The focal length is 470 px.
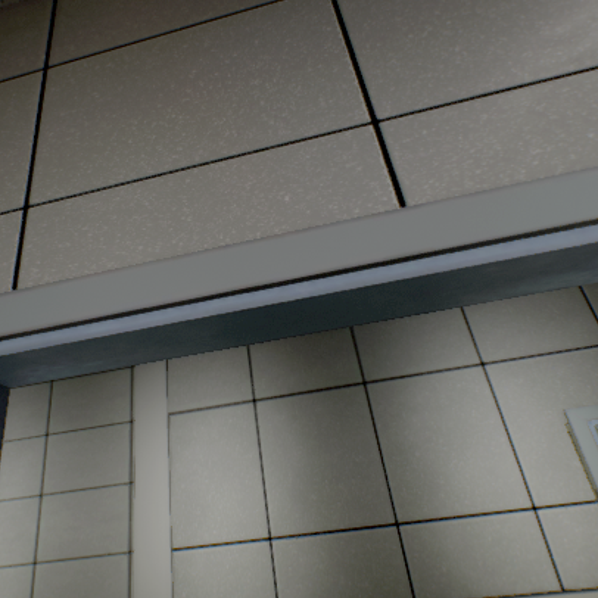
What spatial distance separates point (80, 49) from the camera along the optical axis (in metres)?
1.22

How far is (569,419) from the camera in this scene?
3.72 metres

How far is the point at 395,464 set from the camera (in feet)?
12.3

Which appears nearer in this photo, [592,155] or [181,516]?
[592,155]

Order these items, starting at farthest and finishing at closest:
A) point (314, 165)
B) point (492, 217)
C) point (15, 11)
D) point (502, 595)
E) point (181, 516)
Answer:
point (181, 516) → point (502, 595) → point (15, 11) → point (314, 165) → point (492, 217)

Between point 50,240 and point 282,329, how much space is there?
0.54 m

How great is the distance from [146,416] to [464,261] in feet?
12.3

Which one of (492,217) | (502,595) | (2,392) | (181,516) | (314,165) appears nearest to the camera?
(492,217)

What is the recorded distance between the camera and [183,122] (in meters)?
1.06

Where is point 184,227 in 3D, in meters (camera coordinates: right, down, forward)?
(-0.24, -0.15, 0.95)

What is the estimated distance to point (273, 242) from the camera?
2.90ft

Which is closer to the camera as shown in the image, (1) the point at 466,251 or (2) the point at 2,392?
(1) the point at 466,251

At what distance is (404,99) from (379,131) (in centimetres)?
10

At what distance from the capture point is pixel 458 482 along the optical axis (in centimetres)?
367

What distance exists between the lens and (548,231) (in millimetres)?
843

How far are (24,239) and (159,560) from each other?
3411 mm

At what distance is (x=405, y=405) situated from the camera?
390cm

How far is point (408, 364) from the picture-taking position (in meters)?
4.02

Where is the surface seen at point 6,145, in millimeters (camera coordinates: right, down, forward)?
(-763, -402, 1114)

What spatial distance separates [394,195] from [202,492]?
11.5 ft

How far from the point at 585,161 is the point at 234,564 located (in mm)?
3632

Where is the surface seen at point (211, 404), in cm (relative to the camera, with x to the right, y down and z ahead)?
(-77, 88, 408)
